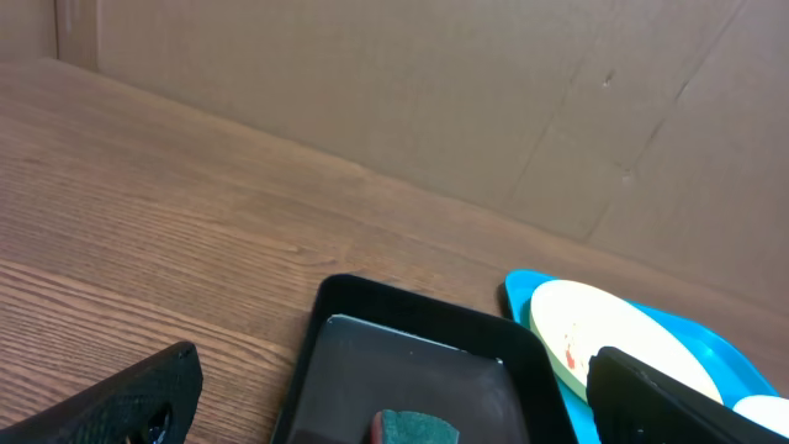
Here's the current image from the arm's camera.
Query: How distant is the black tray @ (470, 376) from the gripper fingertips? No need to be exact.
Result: 257 mm
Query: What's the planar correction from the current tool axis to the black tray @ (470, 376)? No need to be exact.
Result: right 61 mm, down 185 mm
